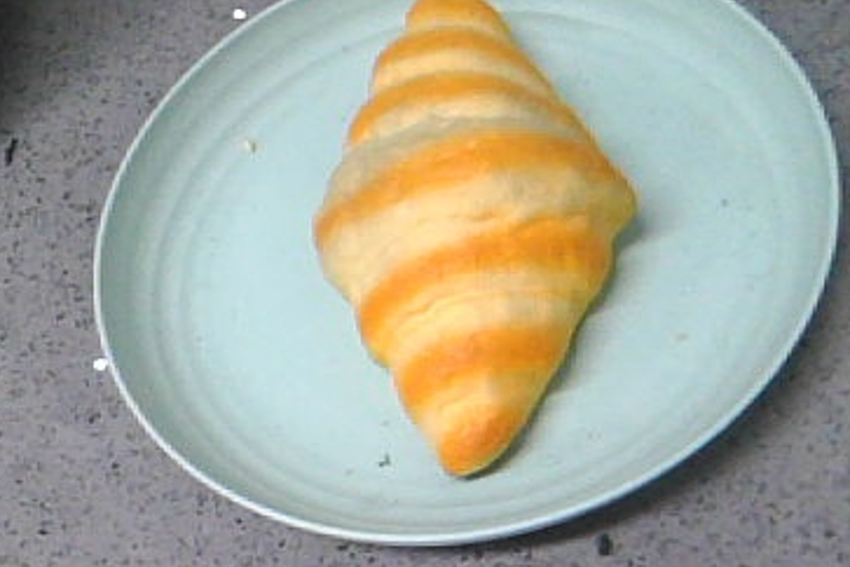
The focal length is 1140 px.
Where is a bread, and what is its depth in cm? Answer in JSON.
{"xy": [476, 209], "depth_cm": 28.8}
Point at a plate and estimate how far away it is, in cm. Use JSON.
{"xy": [242, 366], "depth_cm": 33.8}
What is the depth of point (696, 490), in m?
0.288
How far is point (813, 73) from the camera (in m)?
0.339
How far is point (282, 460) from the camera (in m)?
0.317
